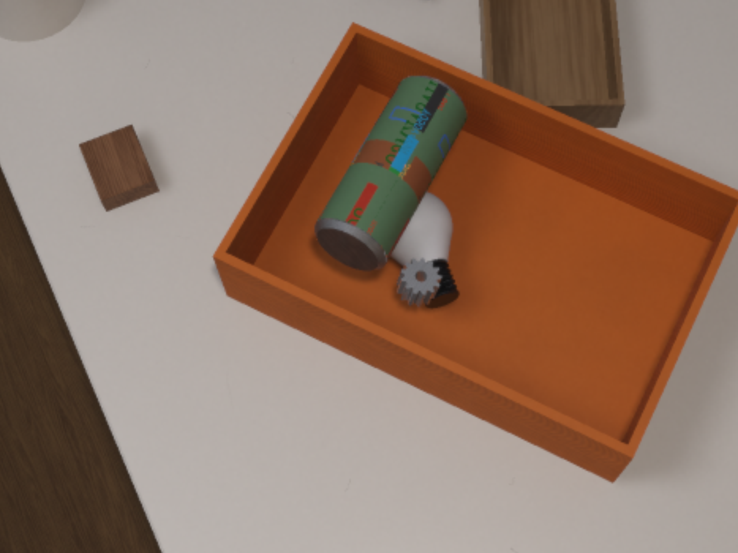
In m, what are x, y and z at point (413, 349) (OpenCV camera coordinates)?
(0.028, 0.047, 0.796)

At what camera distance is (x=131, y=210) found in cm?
91.8

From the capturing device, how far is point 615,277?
2.914ft

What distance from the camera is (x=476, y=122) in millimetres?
912

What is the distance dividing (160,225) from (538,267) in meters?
0.276

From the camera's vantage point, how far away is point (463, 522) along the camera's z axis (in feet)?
2.722

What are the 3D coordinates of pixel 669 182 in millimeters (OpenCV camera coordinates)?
(206, -64, 854)

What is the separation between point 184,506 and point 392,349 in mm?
178

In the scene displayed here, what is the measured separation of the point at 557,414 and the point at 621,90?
26.4cm

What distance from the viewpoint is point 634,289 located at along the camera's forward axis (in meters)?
0.885

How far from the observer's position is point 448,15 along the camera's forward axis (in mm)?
973

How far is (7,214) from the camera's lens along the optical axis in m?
1.749

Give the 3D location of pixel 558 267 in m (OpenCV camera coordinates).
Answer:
(0.136, -0.006, 0.892)

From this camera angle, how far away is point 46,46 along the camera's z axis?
3.182ft

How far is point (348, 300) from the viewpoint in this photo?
2.906 feet
